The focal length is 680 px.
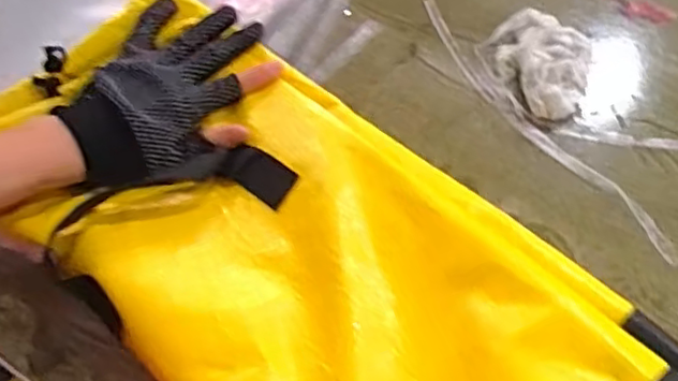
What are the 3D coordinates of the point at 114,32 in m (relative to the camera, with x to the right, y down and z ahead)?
(-0.175, -0.124, 0.550)

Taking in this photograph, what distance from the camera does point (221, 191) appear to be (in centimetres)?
50.5

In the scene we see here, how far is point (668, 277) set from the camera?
0.450 metres

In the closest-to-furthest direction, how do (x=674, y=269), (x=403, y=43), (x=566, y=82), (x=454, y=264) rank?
(x=454, y=264), (x=674, y=269), (x=566, y=82), (x=403, y=43)

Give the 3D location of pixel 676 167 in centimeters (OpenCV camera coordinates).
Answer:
(24.7, -1.6, 47.8)

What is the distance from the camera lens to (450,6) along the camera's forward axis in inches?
22.45

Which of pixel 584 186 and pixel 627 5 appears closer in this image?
pixel 584 186

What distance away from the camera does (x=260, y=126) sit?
51.3cm

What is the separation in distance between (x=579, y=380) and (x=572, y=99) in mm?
230

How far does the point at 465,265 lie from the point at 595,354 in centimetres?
9.0

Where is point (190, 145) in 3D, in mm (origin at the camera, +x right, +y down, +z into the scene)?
(-109, -34, 516)

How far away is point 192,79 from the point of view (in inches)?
21.01

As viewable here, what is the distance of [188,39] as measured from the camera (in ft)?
1.796

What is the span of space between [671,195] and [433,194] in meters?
0.180

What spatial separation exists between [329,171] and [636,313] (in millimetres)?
220

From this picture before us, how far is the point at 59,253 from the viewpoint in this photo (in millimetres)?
462

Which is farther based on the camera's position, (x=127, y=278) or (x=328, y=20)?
(x=328, y=20)

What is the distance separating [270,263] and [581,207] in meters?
0.225

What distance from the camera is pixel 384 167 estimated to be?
1.518ft

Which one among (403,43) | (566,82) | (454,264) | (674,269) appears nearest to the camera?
(454,264)

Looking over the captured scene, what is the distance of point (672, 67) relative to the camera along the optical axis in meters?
0.510

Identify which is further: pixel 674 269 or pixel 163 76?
pixel 163 76

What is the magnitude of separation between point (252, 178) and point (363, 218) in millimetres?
100
